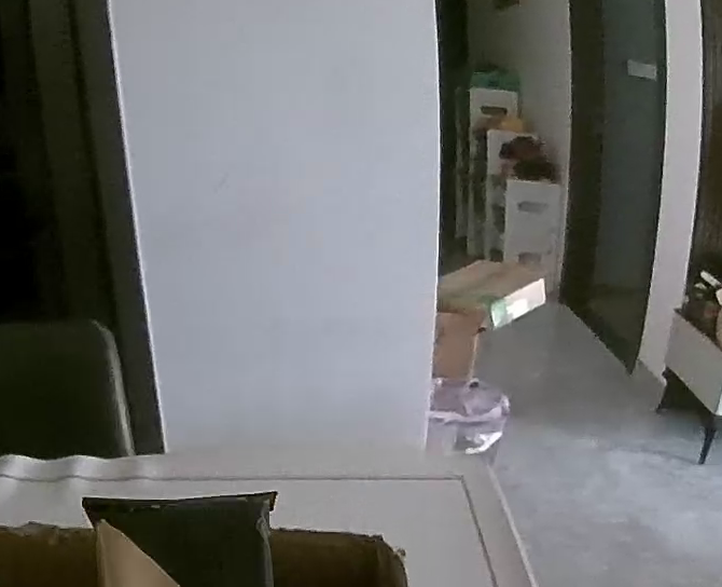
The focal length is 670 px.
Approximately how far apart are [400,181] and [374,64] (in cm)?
23.5

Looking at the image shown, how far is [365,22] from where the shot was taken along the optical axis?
1.199 metres

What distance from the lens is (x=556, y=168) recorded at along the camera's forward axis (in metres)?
3.474

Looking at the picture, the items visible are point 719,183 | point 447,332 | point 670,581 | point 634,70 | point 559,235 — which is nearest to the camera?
point 670,581

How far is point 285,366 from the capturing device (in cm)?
139.3

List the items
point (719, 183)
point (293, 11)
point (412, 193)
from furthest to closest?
point (719, 183)
point (412, 193)
point (293, 11)

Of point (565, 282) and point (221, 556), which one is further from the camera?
point (565, 282)

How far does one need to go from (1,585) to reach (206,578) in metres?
0.200

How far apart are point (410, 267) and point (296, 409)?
0.396 meters

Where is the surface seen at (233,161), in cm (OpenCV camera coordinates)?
(-23.0, -25.8, 125.0)

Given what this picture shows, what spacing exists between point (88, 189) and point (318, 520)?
3.563 ft

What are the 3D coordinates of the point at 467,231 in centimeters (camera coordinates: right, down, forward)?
(61.8, -37.6, 384.1)

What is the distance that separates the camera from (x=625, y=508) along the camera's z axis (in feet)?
5.783

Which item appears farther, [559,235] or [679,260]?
[559,235]

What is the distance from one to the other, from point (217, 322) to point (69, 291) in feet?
1.348

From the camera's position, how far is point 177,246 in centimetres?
128.7

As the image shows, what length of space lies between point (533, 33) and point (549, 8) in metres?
0.259

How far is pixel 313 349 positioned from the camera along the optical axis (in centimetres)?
138.7

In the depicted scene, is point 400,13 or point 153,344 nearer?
point 400,13

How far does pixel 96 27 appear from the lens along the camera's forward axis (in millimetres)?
1135

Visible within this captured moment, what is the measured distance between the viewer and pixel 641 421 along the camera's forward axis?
2272mm

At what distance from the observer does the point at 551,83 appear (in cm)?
342.4

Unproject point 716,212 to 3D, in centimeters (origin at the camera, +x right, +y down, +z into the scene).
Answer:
(128.6, -37.8, 216.3)
